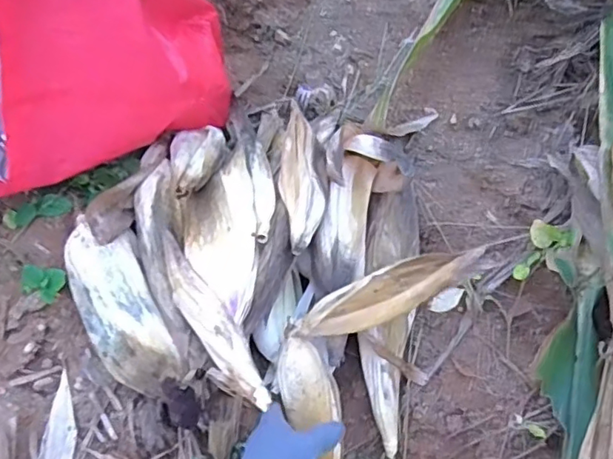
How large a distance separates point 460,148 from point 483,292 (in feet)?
0.666

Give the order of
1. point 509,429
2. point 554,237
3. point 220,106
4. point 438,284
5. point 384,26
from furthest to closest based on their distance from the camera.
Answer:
point 384,26, point 220,106, point 554,237, point 509,429, point 438,284

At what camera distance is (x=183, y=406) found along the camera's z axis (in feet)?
1.796

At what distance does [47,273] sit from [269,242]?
24.1cm

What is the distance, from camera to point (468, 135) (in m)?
0.735

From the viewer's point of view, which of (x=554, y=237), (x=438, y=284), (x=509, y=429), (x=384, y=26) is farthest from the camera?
(x=384, y=26)

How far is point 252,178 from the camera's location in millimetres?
612

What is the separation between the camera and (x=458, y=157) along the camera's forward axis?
727 mm

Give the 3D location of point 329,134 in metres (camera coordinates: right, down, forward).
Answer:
(0.027, -0.116, 0.687)

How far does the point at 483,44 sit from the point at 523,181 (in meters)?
0.218

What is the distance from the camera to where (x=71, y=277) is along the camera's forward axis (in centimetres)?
58.8

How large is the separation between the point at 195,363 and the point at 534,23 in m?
0.633

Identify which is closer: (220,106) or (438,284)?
(438,284)

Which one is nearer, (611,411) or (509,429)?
(611,411)

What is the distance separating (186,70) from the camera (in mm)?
597

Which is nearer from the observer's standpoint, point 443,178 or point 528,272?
point 528,272

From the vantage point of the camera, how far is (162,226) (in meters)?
0.586

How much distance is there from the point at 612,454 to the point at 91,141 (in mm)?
558

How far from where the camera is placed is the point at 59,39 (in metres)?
0.496

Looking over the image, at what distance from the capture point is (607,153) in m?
0.552

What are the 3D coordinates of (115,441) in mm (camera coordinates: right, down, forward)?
(-186, 206, 549)

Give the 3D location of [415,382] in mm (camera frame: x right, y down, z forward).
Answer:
(118, 166, 612)

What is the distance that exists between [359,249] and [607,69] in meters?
0.323
